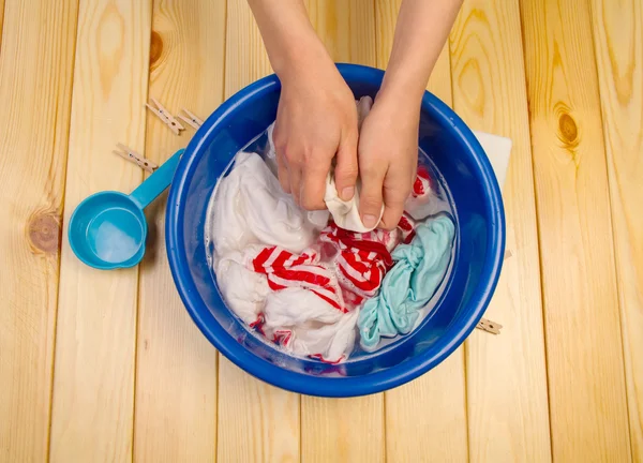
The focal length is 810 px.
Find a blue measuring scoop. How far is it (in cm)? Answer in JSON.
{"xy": [117, 222], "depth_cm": 96.8}
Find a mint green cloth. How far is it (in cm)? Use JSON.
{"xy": [408, 283], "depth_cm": 91.8}
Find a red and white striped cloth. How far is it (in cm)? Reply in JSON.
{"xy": [299, 273], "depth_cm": 91.4}
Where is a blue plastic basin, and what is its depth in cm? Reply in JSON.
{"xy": [398, 354], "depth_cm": 89.1}
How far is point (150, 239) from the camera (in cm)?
97.1
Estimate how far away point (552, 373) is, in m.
0.98
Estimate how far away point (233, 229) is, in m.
0.94
